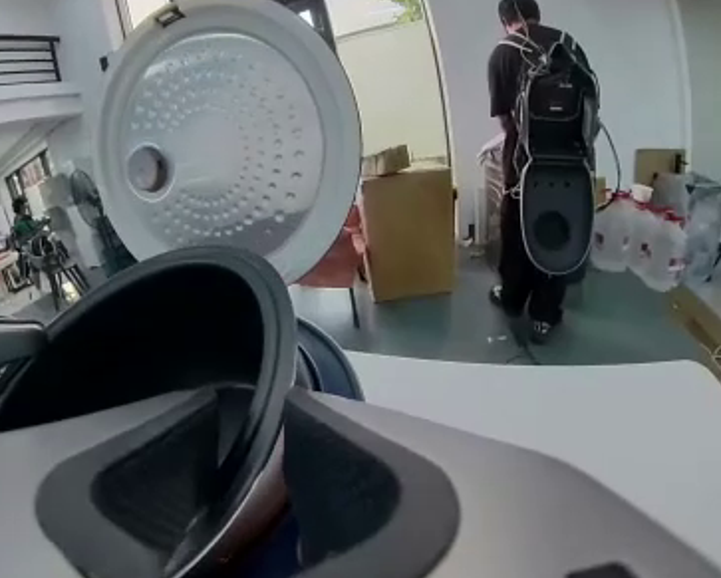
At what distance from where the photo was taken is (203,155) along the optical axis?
0.21m

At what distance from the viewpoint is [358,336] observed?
1777mm

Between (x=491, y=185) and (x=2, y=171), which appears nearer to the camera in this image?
(x=491, y=185)

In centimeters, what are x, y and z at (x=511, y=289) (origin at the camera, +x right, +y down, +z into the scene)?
(84.0, 1.4, 172.2)

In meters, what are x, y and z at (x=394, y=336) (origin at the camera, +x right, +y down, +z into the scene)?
(0.191, 0.265, 1.760)

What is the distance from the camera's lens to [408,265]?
193.7cm

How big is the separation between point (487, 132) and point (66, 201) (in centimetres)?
531.9

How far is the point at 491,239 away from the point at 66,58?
5614 millimetres

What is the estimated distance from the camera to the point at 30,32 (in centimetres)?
146.0

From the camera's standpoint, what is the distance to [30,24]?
1416mm

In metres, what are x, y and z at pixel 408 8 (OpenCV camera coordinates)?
(0.632, -2.423, 2.130)

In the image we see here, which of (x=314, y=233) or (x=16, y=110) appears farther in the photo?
(x=16, y=110)

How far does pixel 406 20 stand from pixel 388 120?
37.03 inches

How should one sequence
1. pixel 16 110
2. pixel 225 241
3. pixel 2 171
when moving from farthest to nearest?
pixel 2 171 > pixel 16 110 > pixel 225 241

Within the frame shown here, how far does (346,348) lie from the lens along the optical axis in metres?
1.69

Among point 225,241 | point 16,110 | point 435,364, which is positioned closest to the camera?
point 225,241

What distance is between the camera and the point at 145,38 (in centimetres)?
15.7

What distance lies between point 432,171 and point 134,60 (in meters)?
1.70

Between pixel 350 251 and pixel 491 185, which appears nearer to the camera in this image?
pixel 350 251

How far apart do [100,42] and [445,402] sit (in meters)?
4.81

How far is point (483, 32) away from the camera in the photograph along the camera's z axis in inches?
77.79

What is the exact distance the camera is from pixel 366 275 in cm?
220.6

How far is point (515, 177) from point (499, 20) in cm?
174.0
